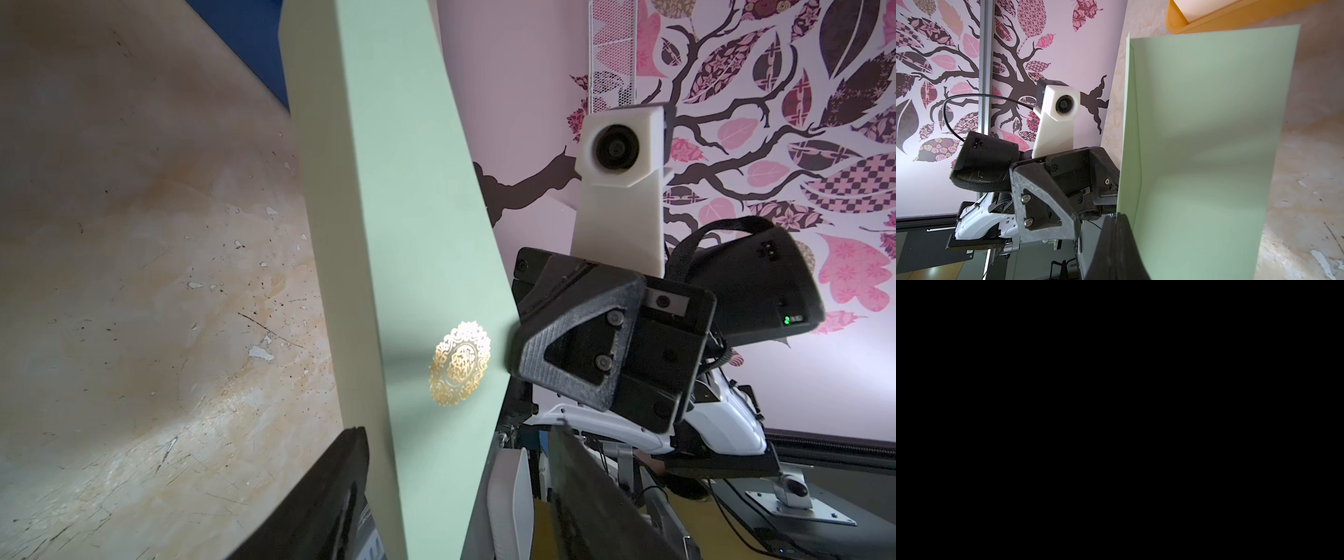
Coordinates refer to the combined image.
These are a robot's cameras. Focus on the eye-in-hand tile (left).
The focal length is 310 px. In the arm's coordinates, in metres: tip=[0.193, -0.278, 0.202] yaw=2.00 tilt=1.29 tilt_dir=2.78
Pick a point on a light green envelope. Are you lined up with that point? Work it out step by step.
Light green envelope: at (412, 218)
Spot straight below the gripper: (420, 442)
Gap right in the image ≈ -0.031 m
Gap up in the image ≈ 0.056 m
Image right, in the arm's axes = (cos(yaw), sin(yaw)) = (cos(2.00), sin(2.00)) = (-0.416, 0.909)
Image up, in the arm's axes = (-sin(yaw), cos(yaw)) = (-0.909, -0.416)
Move = gap right × image right + gap up × image up = -0.031 × (-0.416, 0.909) + 0.056 × (-0.909, -0.416) = (-0.038, -0.051) m
New position = tip + move = (0.193, -0.278) + (-0.038, -0.051) = (0.155, -0.329) m
Distance to move = √((-0.038)² + (-0.051)²) = 0.064 m
Lined up (within 0.02 m)? 0.064 ≥ 0.02, so no
